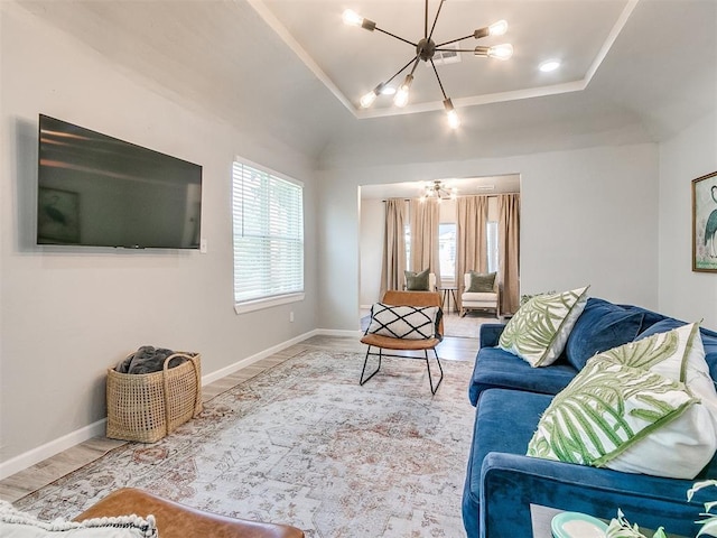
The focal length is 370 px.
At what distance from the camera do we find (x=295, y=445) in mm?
2170

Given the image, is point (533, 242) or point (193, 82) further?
point (533, 242)

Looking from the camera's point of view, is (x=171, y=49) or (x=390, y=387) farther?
(x=390, y=387)

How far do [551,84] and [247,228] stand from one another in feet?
11.2

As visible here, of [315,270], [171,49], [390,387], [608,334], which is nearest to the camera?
[608,334]

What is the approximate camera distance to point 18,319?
1918mm

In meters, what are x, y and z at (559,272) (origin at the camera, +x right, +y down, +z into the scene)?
(2.39, 0.05, 4.34)

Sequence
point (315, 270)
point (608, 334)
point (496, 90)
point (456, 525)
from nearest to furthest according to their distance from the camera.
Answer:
point (456, 525) < point (608, 334) < point (496, 90) < point (315, 270)

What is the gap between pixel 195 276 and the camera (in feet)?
10.2

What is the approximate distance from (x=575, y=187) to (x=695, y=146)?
1.09m

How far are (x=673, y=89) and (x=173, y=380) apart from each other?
15.0 ft

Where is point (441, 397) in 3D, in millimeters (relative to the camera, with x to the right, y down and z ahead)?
(668, 1027, 2926)

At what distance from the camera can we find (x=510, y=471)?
88 cm

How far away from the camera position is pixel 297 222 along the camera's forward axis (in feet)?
15.8

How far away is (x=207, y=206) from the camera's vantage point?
10.6ft

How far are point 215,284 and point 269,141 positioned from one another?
5.73 ft

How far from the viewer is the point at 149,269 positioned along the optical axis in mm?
2674

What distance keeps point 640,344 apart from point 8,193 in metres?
2.88

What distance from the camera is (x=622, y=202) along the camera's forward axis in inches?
161

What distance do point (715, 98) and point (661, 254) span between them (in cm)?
167

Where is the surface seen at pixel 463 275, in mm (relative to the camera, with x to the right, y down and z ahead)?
(2244, 132, 7832)

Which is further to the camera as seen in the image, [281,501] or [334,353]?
[334,353]

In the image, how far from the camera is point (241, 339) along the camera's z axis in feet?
12.2
